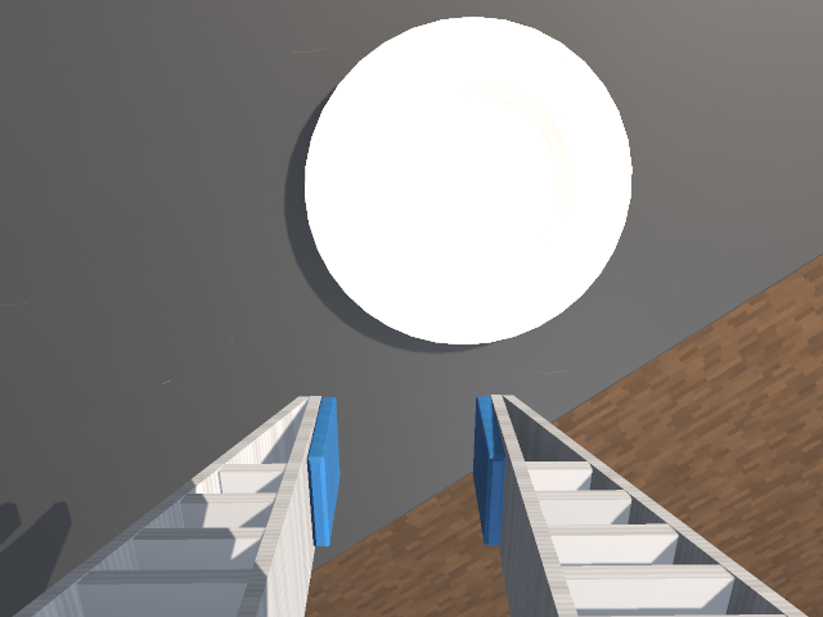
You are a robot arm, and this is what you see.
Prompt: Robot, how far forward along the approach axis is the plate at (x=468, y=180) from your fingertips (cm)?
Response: about 25.8 centimeters

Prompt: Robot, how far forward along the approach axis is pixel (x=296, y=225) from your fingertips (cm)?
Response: about 26.3 centimeters

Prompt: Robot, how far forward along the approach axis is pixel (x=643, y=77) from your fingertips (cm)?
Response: about 26.1 centimeters

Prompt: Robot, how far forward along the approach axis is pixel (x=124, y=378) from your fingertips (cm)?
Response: about 26.2 centimeters

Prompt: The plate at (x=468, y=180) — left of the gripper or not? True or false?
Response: false

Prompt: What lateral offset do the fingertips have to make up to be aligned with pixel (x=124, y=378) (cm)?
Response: 17.1 centimeters left

